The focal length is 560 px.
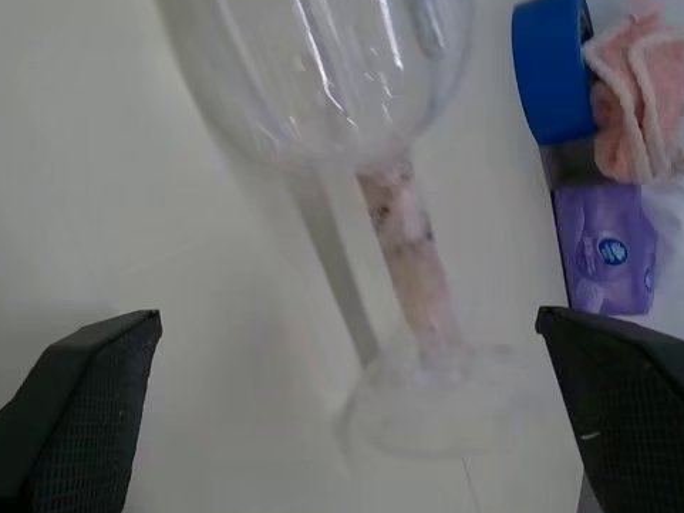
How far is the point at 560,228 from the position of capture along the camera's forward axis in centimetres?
50.0

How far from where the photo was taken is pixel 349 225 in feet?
0.630

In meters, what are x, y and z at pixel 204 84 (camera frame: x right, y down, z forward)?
(-0.035, -0.043, 0.139)

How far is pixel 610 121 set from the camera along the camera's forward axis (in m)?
0.438

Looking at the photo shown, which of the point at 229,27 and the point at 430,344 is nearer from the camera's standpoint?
the point at 229,27

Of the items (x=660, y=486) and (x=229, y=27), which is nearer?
(x=660, y=486)

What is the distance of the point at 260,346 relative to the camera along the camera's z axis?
143 millimetres

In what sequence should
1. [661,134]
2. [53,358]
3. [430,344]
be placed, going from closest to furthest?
[53,358]
[430,344]
[661,134]

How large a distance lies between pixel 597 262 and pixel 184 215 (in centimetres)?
44.6

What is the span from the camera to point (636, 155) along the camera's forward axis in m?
0.430

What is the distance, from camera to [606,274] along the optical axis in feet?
1.618

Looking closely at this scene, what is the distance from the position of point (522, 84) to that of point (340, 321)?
337 mm

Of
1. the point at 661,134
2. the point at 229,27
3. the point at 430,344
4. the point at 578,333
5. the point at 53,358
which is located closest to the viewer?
the point at 53,358

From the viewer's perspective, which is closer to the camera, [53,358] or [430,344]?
[53,358]

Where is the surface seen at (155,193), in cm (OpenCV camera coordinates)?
(-4.1, -1.4, 12.0)

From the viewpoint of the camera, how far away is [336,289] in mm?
180

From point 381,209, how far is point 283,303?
37mm

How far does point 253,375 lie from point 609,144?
1.299 feet

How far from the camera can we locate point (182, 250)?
124 mm

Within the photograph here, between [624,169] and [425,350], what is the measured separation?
0.345 metres

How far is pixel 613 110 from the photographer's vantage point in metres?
0.433

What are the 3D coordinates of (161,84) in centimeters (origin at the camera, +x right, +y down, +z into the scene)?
(-4.2, -4.0, 12.7)

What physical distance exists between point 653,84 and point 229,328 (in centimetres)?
40.5
